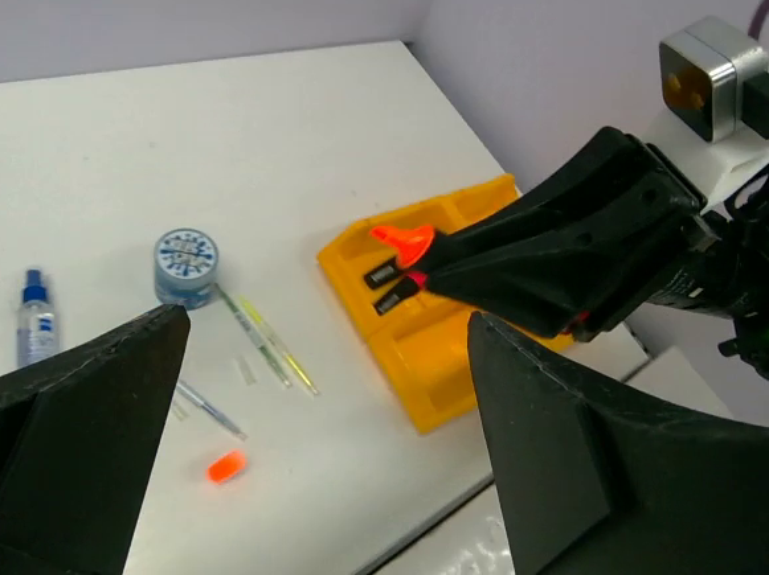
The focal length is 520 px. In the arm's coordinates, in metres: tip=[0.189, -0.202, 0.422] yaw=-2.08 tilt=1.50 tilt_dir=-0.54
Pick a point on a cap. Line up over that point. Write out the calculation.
Cap: pixel (229, 465)
Where the gripper would land: (191, 524)
Offset right in the picture ≈ 0.027 m
Offset up in the picture ≈ 0.052 m
Picture right, in the arm's axes = (cos(yaw), sin(yaw)) = (cos(-2.08), sin(-2.08)) = (-0.487, -0.873)
Picture up, in the arm's axes = (-sin(yaw), cos(yaw)) = (0.873, -0.487)
Move = offset right × picture right + offset up × picture up = 0.027 × (-0.487, -0.873) + 0.052 × (0.873, -0.487) = (0.032, -0.049) m
New position = tip + move = (0.189, -0.202) + (0.032, -0.049) = (0.221, -0.251) m
Distance to move = √(0.032² + (-0.049)²) = 0.059 m
Lined up before moving (within 0.02 m)? 0.059 ≥ 0.02, so no
